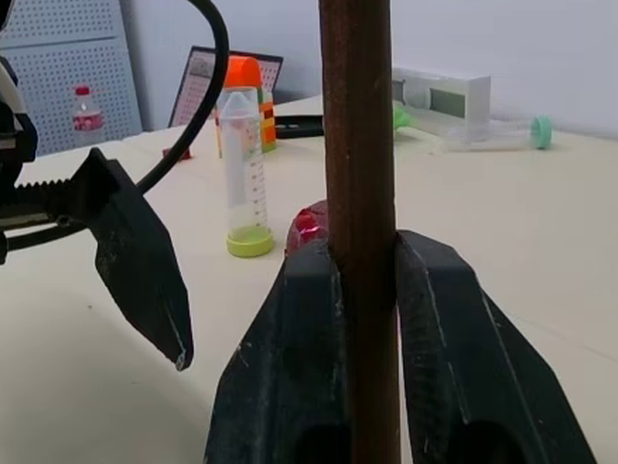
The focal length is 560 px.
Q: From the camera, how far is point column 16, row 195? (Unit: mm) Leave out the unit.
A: 167
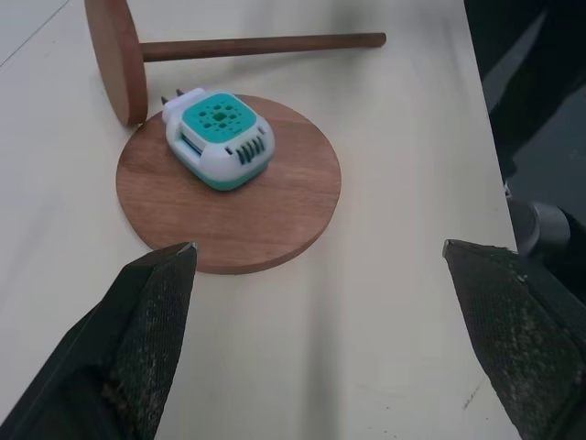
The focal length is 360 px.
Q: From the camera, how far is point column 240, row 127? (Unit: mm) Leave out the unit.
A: 210
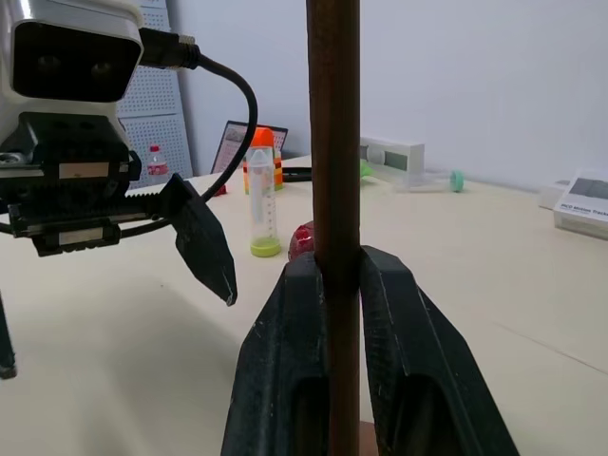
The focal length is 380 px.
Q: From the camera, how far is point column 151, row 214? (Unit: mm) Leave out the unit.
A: 196
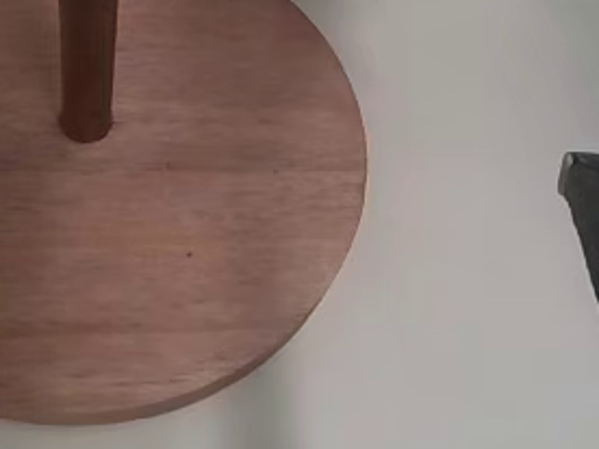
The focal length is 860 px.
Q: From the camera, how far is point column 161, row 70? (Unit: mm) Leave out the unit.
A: 223
